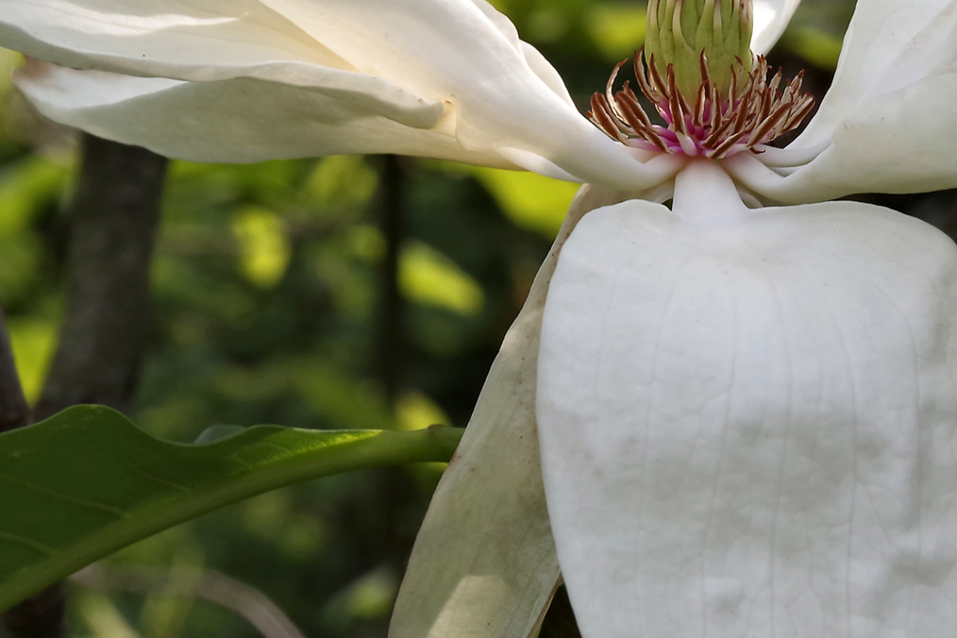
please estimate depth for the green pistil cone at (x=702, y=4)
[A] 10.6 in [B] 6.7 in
A
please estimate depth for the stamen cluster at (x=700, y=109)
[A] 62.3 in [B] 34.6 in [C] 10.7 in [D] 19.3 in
C
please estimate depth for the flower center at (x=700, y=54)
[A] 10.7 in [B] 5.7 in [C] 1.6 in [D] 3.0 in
A
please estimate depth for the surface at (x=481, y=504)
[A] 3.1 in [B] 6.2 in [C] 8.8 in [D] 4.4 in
C
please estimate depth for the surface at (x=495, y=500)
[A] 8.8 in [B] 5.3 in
A
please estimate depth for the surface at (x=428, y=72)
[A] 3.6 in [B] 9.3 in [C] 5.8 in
B
